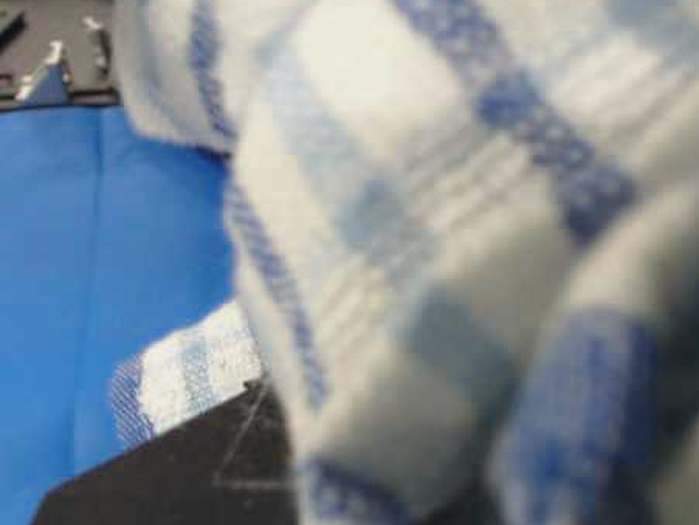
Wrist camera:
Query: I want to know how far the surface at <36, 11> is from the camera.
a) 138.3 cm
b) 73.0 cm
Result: b
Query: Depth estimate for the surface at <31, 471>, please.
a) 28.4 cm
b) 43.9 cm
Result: b
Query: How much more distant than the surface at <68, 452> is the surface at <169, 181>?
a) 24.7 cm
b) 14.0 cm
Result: b
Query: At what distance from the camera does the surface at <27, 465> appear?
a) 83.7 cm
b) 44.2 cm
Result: b
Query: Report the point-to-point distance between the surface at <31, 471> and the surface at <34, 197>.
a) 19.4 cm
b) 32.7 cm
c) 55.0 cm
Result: a
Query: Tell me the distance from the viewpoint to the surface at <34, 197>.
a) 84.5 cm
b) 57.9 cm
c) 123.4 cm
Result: b
